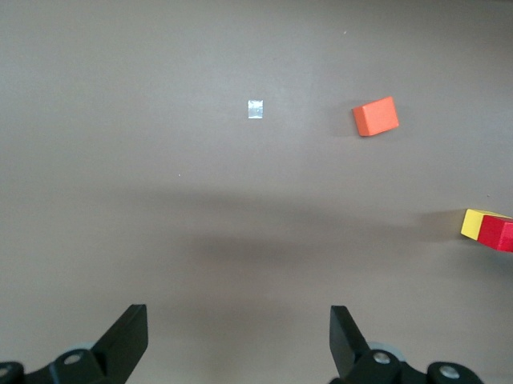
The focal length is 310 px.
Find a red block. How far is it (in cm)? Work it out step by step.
Pixel: (495, 234)
Edge pixels: (494, 248), (498, 217)
Size in pixels = √((498 − 494)² + (248 − 217)²) = 31 px
Physical size ≈ 5.0 cm
Distance from the camera = focal length × physical size / size in pixels = 310 × 5.0 / 31 = 50.0 cm
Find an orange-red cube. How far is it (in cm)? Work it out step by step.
Pixel: (377, 116)
Edge pixels: (356, 123), (395, 111)
Size in pixels = √((395 − 356)² + (123 − 111)²) = 41 px
Physical size ≈ 6.3 cm
Distance from the camera = focal length × physical size / size in pixels = 310 × 6.3 / 41 = 47.6 cm
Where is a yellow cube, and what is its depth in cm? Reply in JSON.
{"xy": [473, 220], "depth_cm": 54.9}
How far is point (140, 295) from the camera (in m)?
0.577
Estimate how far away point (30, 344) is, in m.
0.588
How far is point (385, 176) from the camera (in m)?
0.552
